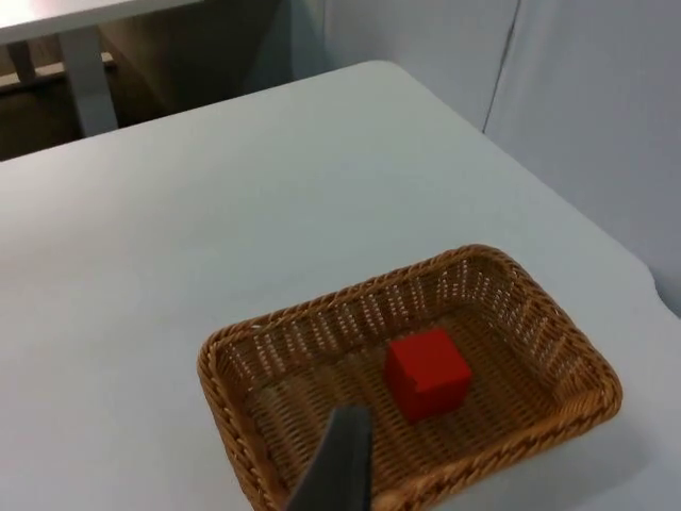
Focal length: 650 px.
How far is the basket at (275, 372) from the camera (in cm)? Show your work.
Physical size: about 29.9 cm
Opposite edges: (227, 451), (579, 330)
Apparent size = sqrt((579 - 227)^2 + (451 - 330)^2) = 372 px
Depth = focal length * physical size / apparent size = 650 * 29.9 / 372 = 52.2 cm
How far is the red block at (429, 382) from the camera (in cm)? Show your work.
Physical size: about 6.6 cm
Opposite edges: (414, 335), (440, 413)
Apparent size = sqrt((440 - 414)^2 + (413 - 335)^2) = 82 px
Depth = focal length * physical size / apparent size = 650 * 6.6 / 82 = 52.3 cm
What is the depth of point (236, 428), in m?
0.455
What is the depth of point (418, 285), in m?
0.574
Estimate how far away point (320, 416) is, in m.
0.520
